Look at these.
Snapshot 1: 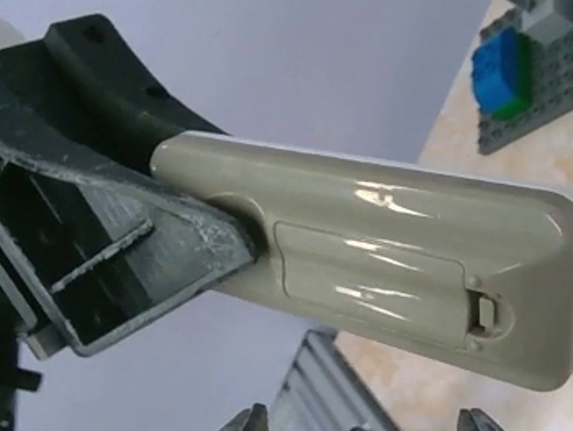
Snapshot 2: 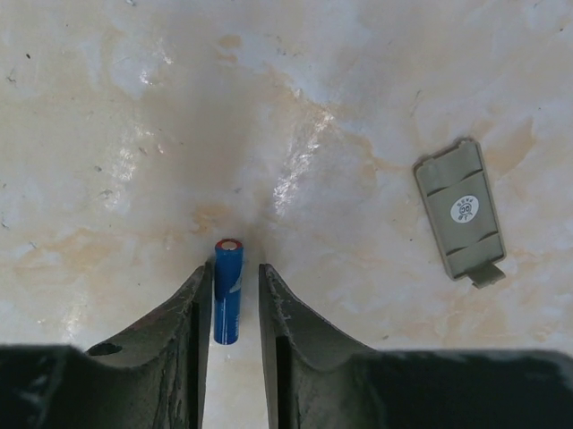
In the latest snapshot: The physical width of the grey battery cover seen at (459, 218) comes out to 25 mm.
